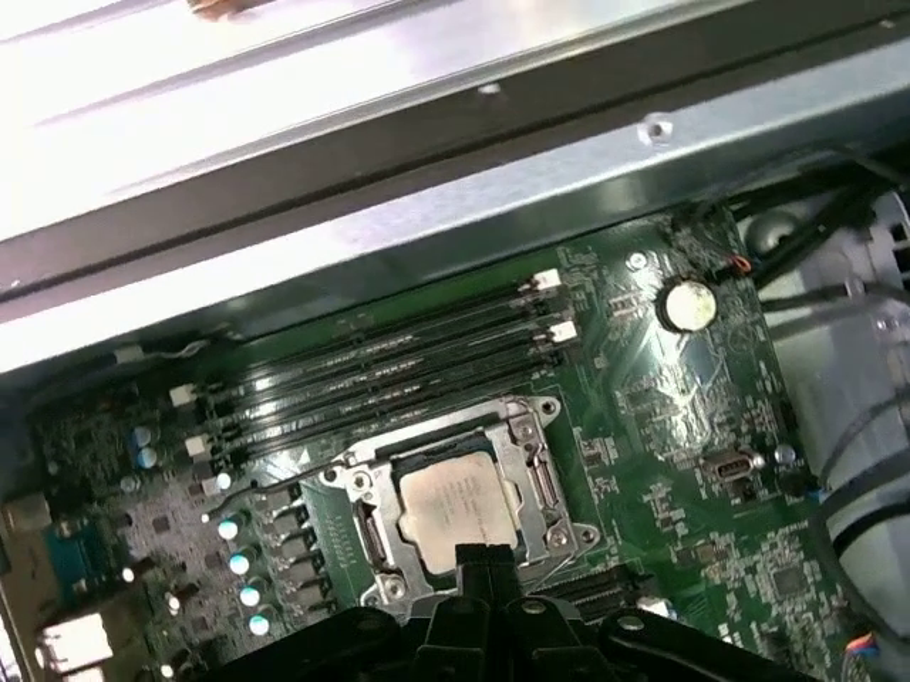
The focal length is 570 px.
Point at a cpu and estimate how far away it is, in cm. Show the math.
Pixel: (452, 500)
Edges: (401, 533), (506, 493)
Apparent span = sqrt((506 - 401)^2 + (533 - 493)^2) = 112 px
Real span: about 4.5 cm
Depth = focal length * real span / apparent span = 570 * 4.5 / 112 = 22.9 cm
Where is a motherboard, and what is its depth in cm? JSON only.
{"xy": [668, 428], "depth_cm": 23.2}
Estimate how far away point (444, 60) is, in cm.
25.6
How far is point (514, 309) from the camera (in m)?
0.23
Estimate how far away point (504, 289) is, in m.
0.23
